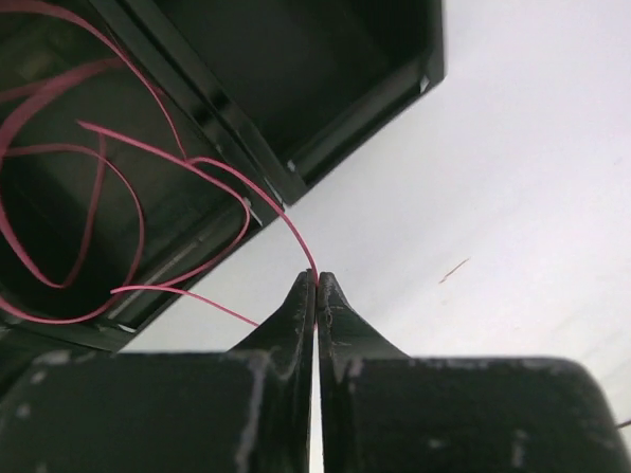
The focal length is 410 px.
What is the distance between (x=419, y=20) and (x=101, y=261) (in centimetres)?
22.0

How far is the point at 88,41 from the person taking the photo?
233mm

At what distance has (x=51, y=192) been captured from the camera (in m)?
0.237

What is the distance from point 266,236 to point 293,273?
1.15 inches

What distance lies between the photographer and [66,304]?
192 mm

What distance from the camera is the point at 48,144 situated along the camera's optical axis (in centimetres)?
23.5

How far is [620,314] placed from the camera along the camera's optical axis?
0.975 feet

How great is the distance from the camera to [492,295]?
28.2 cm

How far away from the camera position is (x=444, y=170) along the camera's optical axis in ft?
0.889

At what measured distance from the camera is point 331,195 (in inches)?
10.30

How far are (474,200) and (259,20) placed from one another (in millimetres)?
178

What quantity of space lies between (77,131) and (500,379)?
0.264 meters

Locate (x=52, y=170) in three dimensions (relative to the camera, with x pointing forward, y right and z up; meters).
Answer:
(0.237, -0.151, 0.038)

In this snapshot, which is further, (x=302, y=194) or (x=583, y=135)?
(x=583, y=135)

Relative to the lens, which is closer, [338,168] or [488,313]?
[338,168]

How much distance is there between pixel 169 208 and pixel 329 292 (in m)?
0.157

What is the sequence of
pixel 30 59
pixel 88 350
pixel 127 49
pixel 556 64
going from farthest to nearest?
pixel 556 64, pixel 30 59, pixel 88 350, pixel 127 49

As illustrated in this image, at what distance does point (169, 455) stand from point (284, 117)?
0.787ft

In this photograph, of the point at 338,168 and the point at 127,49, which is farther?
the point at 338,168

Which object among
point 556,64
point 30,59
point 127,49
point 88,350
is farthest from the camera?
point 556,64

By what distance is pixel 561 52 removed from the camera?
0.909ft

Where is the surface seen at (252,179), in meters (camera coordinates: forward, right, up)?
(0.198, -0.030, 0.027)

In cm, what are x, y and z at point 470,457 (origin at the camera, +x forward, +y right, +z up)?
(3.0, 1.1, -1.6)
